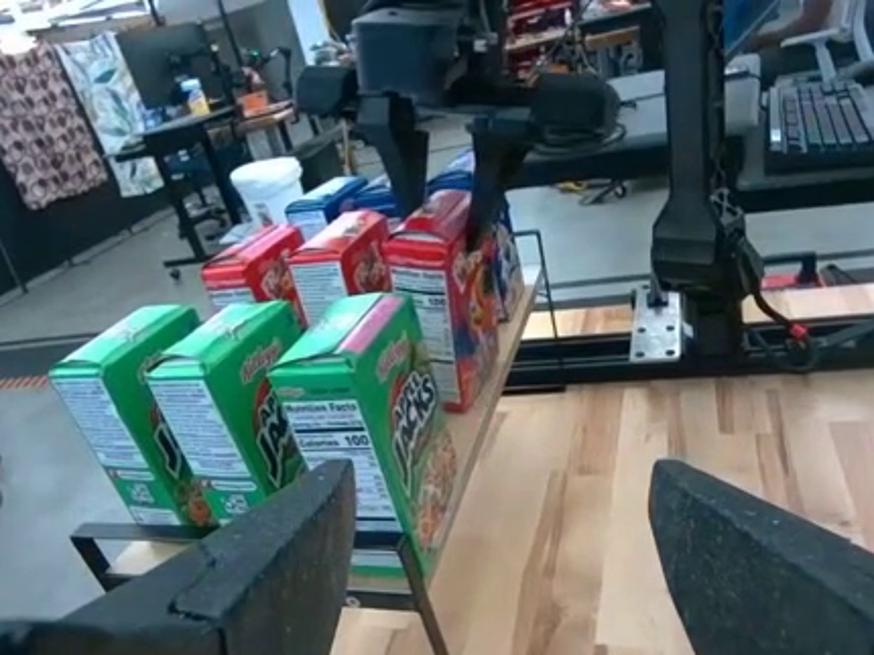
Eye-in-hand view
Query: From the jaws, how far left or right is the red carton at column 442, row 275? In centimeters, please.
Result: left 1.3 cm
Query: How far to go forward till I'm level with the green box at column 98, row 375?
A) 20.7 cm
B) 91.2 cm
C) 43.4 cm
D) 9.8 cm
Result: A
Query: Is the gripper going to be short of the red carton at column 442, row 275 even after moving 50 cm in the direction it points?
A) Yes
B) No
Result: B
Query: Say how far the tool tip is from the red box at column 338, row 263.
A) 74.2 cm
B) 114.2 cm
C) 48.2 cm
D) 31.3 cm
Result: D
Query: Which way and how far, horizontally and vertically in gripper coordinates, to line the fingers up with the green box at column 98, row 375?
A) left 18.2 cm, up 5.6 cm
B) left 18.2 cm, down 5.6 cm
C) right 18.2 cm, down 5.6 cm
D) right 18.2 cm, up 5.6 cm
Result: B
